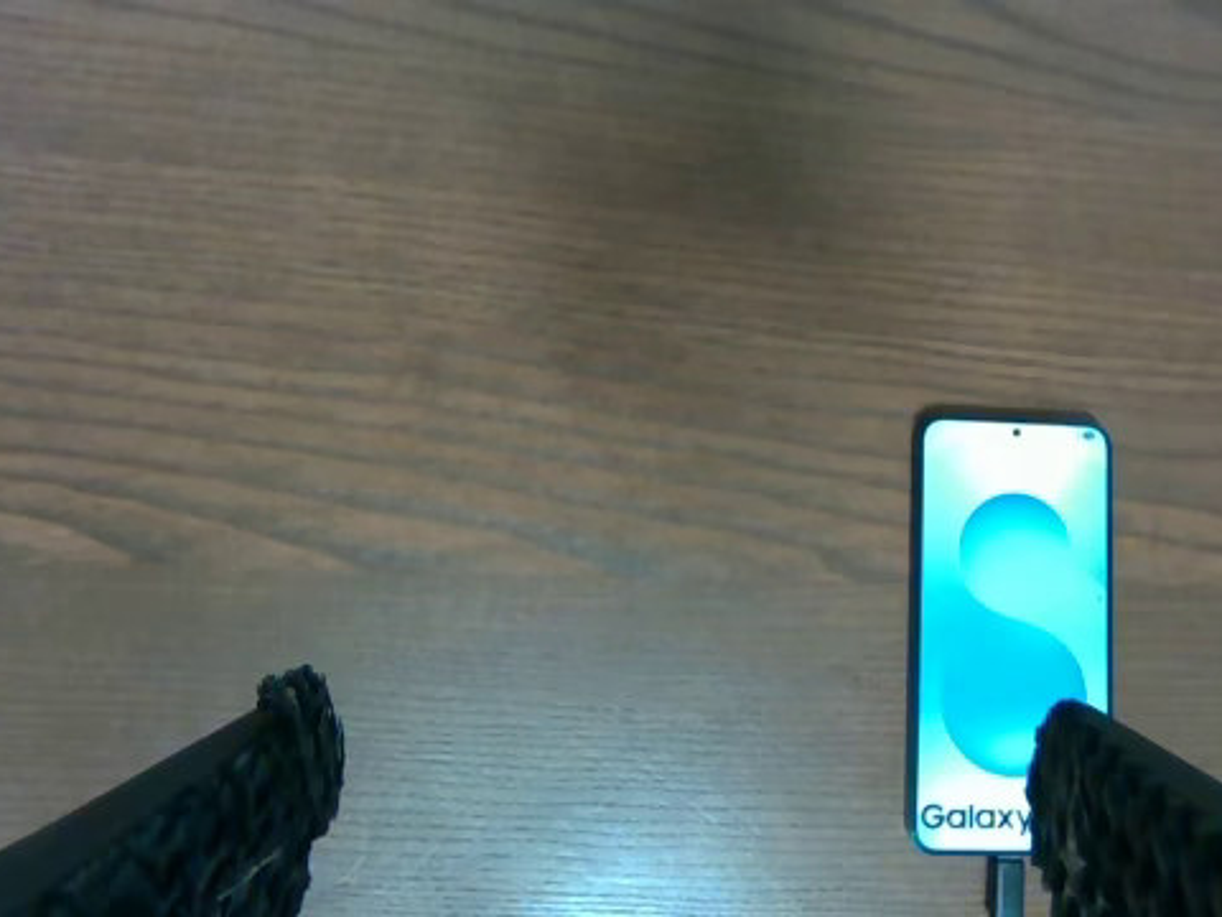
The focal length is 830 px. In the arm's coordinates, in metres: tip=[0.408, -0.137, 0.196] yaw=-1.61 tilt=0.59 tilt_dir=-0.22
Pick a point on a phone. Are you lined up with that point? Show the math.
Phone: pixel (1011, 467)
Where the gripper would land: (611, 621)
Error right in the image ≈ 0.146 m
Error up in the image ≈ 0.057 m
Image right, in the arm's axes = (cos(yaw), sin(yaw)) = (cos(-1.61), sin(-1.61)) = (-0.039, -0.999)
Image up, in the arm's axes = (-sin(yaw), cos(yaw)) = (0.999, -0.039)
Move = error right × image right + error up × image up = 0.146 × (-0.039, -0.999) + 0.057 × (0.999, -0.039) = (0.051, -0.148) m
Target = tip + move = (0.408, -0.137) + (0.051, -0.148) = (0.459, -0.285) m
Length of the move = √(0.051² + (-0.148)²) = 0.157 m
Lined up (within 0.02 m)? 0.157 ≥ 0.02, so no
